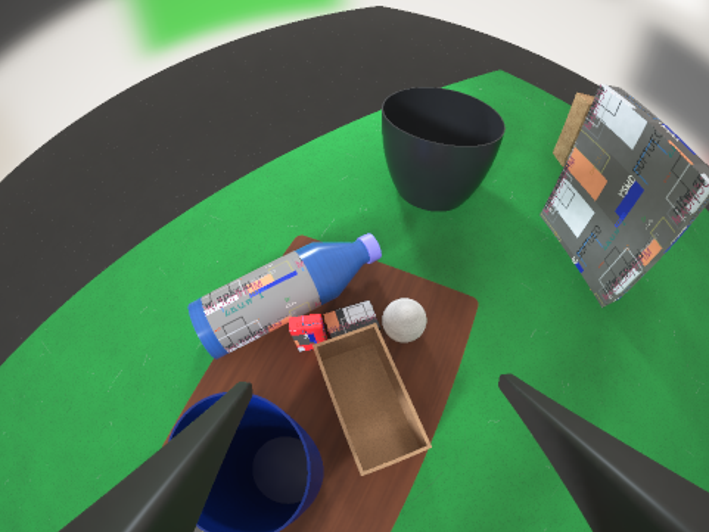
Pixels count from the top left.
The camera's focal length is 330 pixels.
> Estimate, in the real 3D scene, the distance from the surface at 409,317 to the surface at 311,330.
0.09 m.
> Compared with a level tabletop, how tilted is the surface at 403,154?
86 deg.
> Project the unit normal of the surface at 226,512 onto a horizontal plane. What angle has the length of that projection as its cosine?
2 deg.
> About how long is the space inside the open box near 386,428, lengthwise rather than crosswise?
0.11 m.
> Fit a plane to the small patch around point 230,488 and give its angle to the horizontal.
85 deg.
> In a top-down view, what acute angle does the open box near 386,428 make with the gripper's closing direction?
70 deg.
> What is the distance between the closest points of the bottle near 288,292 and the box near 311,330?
0.01 m.
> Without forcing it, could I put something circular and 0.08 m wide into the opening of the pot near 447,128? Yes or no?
Yes.
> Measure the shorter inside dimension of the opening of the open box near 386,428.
0.05 m.
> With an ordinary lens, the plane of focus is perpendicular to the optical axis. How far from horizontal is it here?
35 deg.
